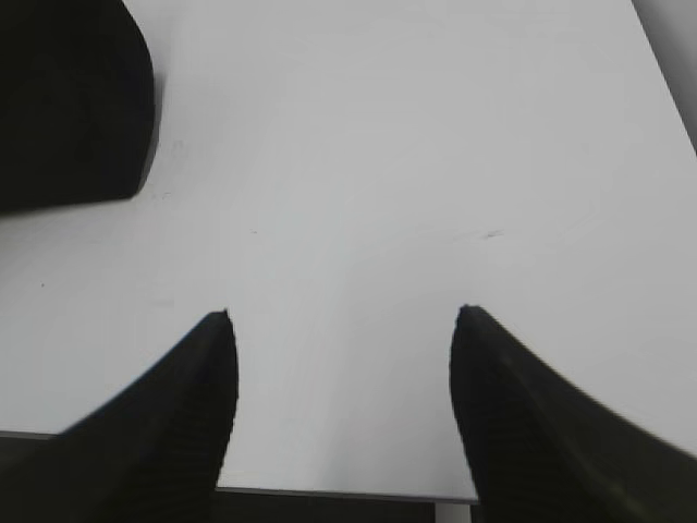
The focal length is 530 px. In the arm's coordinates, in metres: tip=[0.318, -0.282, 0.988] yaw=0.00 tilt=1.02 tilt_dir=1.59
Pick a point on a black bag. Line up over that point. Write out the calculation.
Black bag: at (65, 98)
Spot straight below the gripper: (354, 504)
Error right in the image ≈ -0.182 m
Error up in the image ≈ 0.232 m
Image right, in the arm's axes = (cos(yaw), sin(yaw)) = (cos(0.00), sin(0.00)) = (1.000, 0.000)
Image up, in the arm's axes = (-sin(yaw), cos(yaw)) = (0.000, 1.000)
Move = error right × image right + error up × image up = -0.182 × (1.000, 0.000) + 0.232 × (0.000, 1.000) = (-0.182, 0.232) m
Target = tip + move = (0.318, -0.282) + (-0.182, 0.232) = (0.136, -0.050) m
Distance to move = √((-0.182)² + 0.232²) = 0.295 m
Already lined up (within 0.02 m)? 0.295 ≥ 0.02, so no
